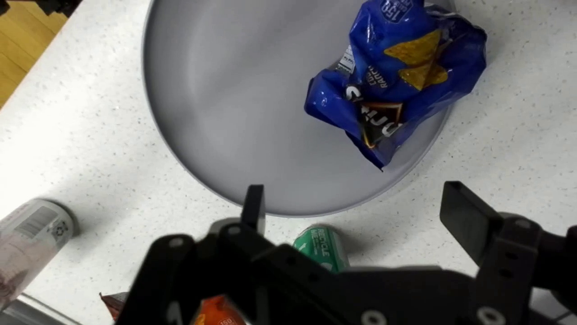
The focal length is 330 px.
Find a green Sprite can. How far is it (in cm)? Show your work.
Location: (317, 242)
Endpoints: (302, 231), (348, 260)
Span in pixels = √((348 − 302)² + (260 − 231)²) = 54 px
True span ≈ 5.6 cm
Distance = focal length × true span ÷ span in pixels = 330 × 5.6 ÷ 54 = 34.2 cm
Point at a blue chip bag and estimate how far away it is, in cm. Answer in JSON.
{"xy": [411, 64], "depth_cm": 23.4}
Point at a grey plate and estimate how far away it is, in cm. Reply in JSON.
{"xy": [235, 54], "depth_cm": 28.0}
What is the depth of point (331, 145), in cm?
31.6
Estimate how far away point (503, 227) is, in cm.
10.9
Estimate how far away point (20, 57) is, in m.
1.096
